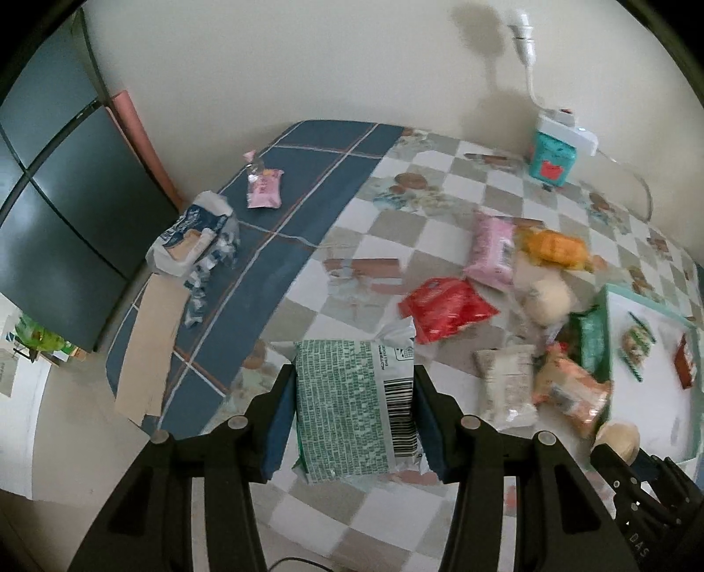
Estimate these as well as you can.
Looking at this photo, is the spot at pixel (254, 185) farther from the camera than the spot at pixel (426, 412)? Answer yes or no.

Yes.

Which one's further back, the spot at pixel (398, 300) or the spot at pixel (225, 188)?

Of the two, the spot at pixel (398, 300) and the spot at pixel (225, 188), the farther is the spot at pixel (225, 188).

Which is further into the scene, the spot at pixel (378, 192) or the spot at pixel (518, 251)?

Of the spot at pixel (378, 192) and the spot at pixel (518, 251), the one sitting further away is the spot at pixel (378, 192).

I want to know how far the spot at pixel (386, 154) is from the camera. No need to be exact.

Measured from the camera, the spot at pixel (386, 154) is 430 mm away.

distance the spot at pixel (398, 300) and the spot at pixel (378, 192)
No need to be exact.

distance from the spot at pixel (398, 300) to the spot at pixel (378, 192) is roughly 187 mm

